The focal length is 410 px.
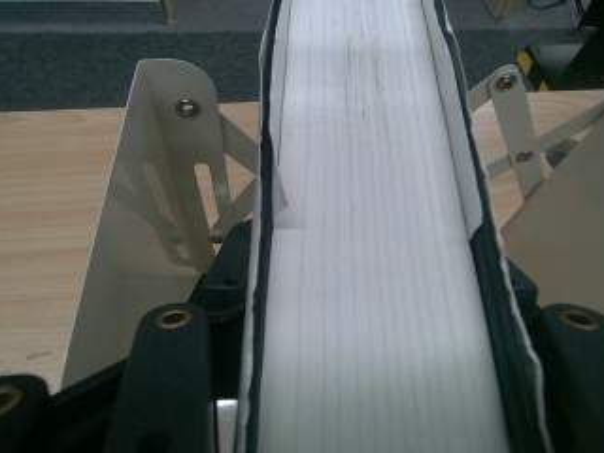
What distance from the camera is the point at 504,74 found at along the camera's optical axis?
0.188m

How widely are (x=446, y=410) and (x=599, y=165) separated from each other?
19.0 cm

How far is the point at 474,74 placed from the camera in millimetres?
1307

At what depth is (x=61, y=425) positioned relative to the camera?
6.1cm

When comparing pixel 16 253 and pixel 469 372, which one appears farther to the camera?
pixel 16 253

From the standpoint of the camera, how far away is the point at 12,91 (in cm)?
121.4

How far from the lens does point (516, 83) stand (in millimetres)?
192

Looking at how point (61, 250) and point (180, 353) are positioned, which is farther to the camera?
point (61, 250)

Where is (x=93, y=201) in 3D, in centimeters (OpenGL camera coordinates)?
(-15.6, 1.9, -30.8)

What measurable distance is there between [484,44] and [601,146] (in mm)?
1402

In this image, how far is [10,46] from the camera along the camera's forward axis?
1.302 meters

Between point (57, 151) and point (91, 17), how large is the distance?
4.416 feet

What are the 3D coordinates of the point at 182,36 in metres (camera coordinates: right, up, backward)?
(-0.400, 0.633, -1.365)

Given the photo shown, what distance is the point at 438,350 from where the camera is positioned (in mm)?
72

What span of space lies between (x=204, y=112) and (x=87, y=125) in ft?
0.781

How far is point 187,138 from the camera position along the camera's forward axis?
0.545 feet

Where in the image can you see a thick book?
(378, 234)

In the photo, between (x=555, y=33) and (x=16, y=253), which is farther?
(x=555, y=33)
